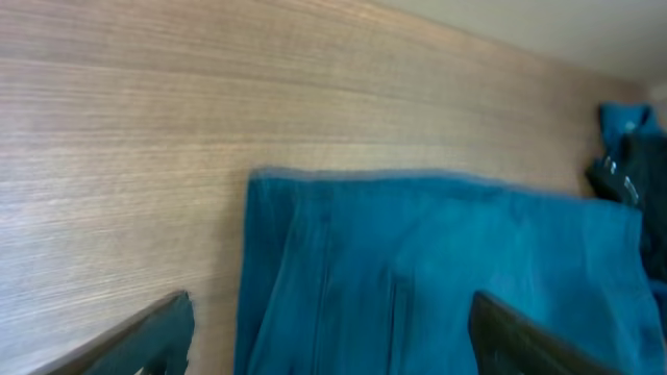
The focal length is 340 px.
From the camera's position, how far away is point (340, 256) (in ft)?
0.75

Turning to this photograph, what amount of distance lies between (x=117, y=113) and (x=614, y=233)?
0.51 metres

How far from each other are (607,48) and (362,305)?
21.11 inches

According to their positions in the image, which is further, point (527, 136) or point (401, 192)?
point (527, 136)

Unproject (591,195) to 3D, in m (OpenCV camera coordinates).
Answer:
(0.339, 0.009, 0.441)

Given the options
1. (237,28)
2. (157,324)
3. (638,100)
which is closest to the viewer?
(157,324)

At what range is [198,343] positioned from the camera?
0.573 ft

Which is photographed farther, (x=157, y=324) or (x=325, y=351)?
(x=325, y=351)

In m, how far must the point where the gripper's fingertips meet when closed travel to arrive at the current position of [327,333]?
0.12

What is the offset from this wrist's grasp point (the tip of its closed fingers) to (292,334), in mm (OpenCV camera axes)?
(-23, 51, 100)

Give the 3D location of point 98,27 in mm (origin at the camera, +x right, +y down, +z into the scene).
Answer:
(-132, -90, 188)

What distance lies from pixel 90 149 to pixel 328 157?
5.57 inches

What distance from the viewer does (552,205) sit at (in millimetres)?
361

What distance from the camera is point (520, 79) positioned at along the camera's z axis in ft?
1.38

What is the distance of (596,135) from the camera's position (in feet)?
1.63

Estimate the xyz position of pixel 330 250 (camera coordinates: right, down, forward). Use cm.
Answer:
(-0.2, 4.1, 22.5)

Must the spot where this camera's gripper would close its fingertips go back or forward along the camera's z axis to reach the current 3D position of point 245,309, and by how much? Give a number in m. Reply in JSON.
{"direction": "forward", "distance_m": 0.093}

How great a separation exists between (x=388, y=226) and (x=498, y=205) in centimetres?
13.7

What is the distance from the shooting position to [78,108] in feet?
0.57

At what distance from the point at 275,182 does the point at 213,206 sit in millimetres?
41

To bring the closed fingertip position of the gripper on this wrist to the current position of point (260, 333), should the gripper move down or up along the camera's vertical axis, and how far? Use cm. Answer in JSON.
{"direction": "down", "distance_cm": 4.6}

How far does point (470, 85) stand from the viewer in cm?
35.9

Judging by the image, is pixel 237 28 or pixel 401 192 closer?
pixel 237 28

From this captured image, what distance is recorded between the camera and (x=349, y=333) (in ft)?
0.71

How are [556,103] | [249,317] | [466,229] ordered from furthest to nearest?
[556,103] > [466,229] > [249,317]

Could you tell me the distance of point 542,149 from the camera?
0.41 m

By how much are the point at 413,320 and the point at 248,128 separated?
176mm
